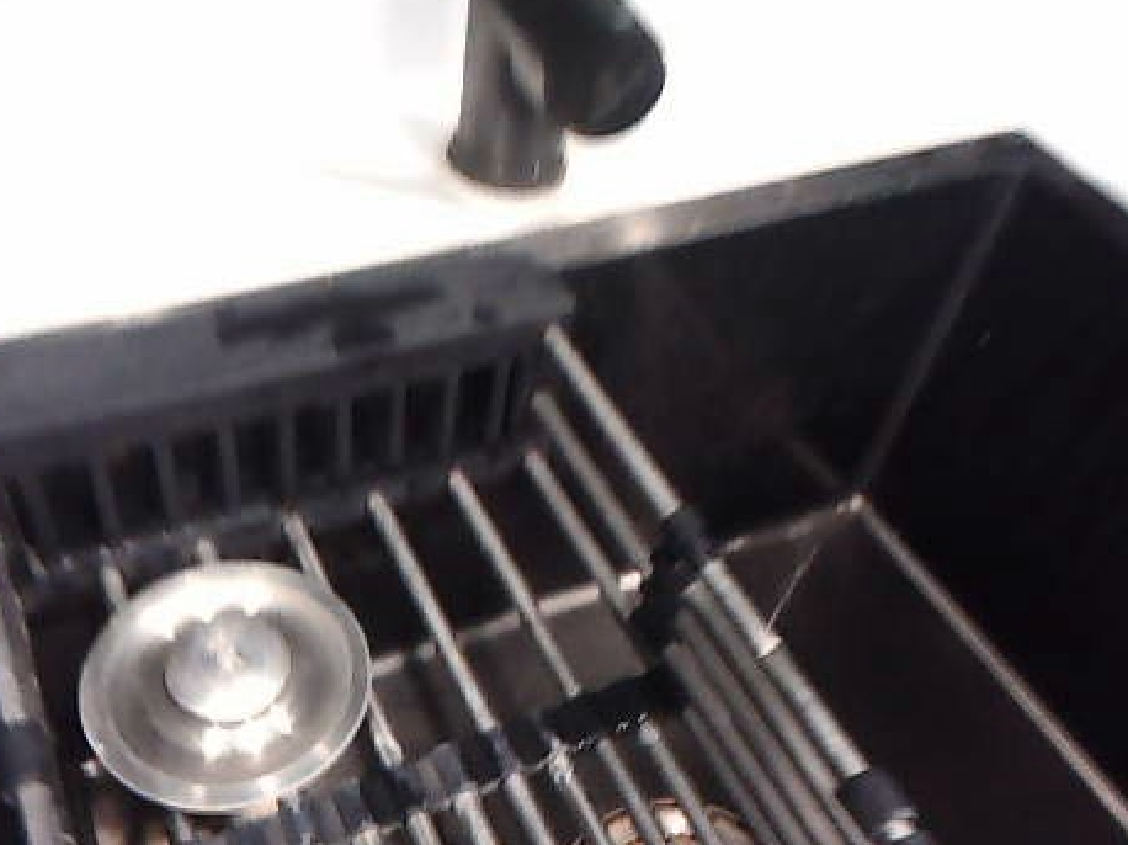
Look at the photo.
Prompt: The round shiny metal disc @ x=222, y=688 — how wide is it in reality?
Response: Approx. 8.5 cm.

